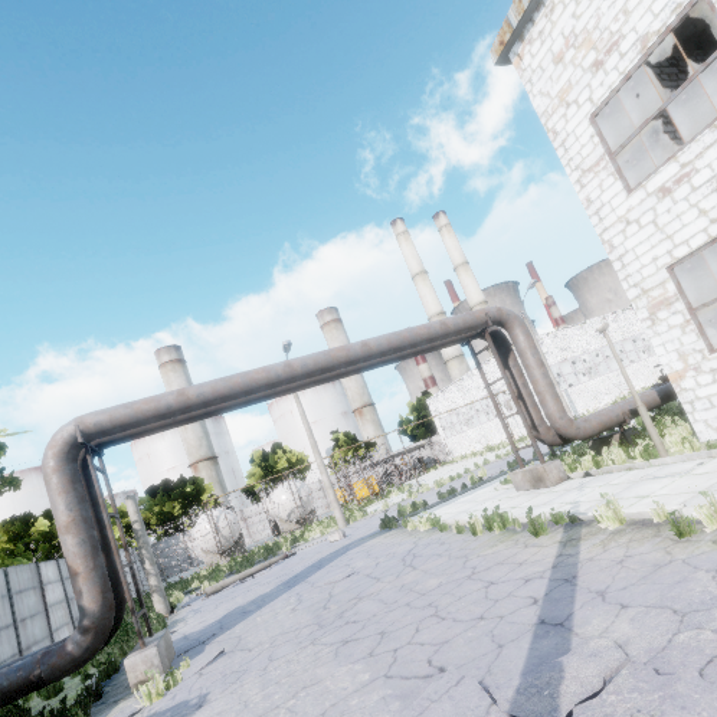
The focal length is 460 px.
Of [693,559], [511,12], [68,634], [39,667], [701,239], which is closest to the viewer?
[693,559]

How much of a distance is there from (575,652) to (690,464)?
21.4 ft

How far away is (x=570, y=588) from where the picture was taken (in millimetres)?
5025

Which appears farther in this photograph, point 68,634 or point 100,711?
point 68,634

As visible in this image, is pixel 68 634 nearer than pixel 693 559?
No

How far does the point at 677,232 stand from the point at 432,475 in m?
33.9

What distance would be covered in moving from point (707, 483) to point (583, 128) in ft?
28.0

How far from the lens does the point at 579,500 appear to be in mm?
9107

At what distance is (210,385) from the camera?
10534 mm

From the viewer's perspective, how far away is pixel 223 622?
11.4 m

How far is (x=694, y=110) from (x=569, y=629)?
16.2m

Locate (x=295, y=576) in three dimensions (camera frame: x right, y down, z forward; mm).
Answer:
(-1917, 6921, 14144)

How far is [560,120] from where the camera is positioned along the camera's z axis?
457 inches

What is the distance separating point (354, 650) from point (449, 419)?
5026cm

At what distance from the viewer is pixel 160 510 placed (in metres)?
47.5

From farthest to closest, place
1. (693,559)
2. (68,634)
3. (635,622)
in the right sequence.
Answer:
(68,634)
(693,559)
(635,622)

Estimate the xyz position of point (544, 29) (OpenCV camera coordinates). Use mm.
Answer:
(4554, -7851, 11468)

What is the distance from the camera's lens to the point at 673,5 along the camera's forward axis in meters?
8.79

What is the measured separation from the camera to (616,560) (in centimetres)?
526

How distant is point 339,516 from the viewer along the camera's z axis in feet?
80.5

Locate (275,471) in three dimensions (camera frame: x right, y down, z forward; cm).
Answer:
(-951, 1360, 5414)

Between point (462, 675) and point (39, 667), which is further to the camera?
point (39, 667)

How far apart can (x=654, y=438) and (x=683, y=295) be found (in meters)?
3.18
